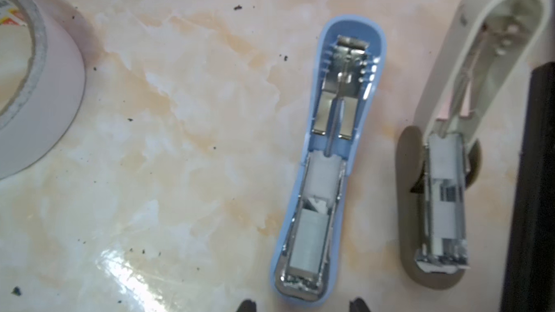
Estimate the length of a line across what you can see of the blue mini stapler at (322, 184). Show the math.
Actual size ≈ 10.9 cm
Endpoints: (298, 301), (358, 17)
Size in pixels = √((358 − 298)² + (301 − 17)²) = 290 px
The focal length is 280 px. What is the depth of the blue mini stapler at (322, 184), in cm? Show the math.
Distance from the camera = focal length × actual size ÷ size in pixels = 280 × 10.9 ÷ 290 = 10.5 cm
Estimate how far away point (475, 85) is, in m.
0.102
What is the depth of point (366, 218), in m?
0.131
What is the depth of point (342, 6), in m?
0.162
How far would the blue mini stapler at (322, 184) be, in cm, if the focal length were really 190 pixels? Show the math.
Distance from the camera = focal length × actual size ÷ size in pixels = 190 × 10.9 ÷ 290 = 7.1 cm
